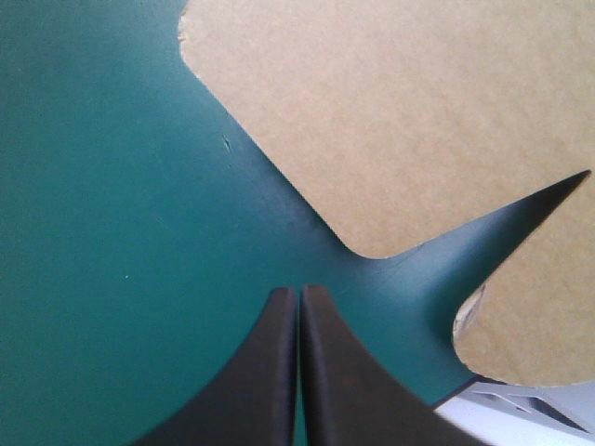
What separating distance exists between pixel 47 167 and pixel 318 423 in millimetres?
225

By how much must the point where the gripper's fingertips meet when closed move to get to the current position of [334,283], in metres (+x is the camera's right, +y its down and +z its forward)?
(0.019, 0.011, 0.111)

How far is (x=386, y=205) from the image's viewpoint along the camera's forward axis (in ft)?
0.747

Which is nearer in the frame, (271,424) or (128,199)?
(271,424)

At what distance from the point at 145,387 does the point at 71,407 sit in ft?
0.133

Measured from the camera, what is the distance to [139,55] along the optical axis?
24.1 centimetres

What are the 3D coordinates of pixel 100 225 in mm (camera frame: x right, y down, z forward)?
(-100, 13, 240)

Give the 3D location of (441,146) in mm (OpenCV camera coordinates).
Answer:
(73, -26, 227)

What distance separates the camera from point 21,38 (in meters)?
0.246

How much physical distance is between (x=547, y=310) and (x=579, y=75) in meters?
0.114

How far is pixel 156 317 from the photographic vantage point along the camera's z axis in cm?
23.7

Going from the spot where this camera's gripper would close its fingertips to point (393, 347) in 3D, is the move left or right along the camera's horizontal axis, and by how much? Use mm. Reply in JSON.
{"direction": "right", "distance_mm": 48}

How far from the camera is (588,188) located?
0.726ft

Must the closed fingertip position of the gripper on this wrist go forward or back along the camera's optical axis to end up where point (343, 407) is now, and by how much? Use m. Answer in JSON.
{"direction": "back", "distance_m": 0.053}

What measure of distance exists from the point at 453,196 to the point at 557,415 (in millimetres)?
115

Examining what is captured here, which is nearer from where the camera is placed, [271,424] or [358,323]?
[271,424]

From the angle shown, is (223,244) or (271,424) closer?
(271,424)

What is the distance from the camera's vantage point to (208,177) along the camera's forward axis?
237 mm

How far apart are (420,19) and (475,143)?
6.8cm

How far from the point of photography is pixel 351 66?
232 mm

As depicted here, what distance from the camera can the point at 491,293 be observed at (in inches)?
8.84

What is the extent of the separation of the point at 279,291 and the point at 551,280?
0.169 metres

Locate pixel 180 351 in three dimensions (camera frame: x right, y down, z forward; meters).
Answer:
(-0.057, 0.077, 0.235)

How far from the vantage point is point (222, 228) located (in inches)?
9.27

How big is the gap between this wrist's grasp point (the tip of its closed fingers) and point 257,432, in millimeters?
60
